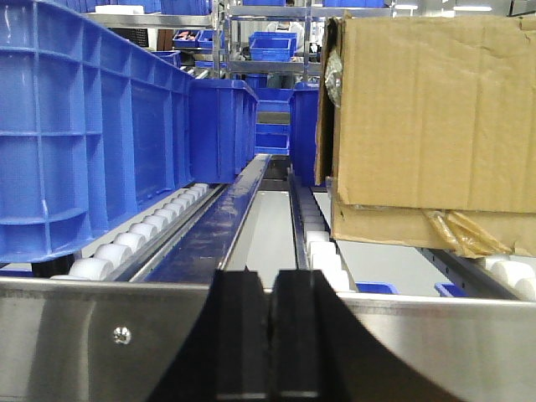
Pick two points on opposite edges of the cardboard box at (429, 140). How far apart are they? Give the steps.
True span ≈ 19.6 cm
Opposite edges: (429, 18), (429, 247)
Span in the image = 247 - 18 = 229 px
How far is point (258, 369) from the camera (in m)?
0.08
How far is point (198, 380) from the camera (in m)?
0.07
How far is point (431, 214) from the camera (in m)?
0.36
